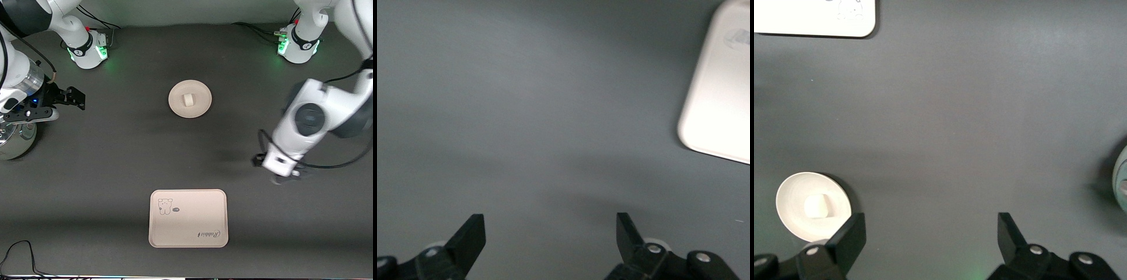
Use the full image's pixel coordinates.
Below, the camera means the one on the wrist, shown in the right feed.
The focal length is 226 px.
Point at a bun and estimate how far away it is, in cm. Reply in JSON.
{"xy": [815, 205], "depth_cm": 59.1}
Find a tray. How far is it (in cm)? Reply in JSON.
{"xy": [813, 17], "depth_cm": 49.2}
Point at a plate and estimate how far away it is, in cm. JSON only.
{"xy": [792, 201], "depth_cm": 59.2}
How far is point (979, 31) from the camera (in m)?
0.475
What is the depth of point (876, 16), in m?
0.484
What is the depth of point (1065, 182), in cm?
53.5
